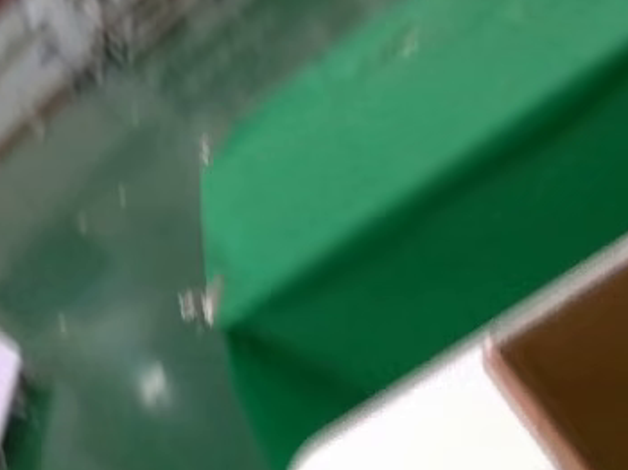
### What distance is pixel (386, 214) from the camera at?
~33.5 inches

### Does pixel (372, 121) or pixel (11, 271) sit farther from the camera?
Pixel (11, 271)

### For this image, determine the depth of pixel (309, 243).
~35.5 inches

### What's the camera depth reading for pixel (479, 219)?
~33.8 inches

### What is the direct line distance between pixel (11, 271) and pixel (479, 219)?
~158.8 inches

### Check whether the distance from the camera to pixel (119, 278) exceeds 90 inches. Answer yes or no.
Yes

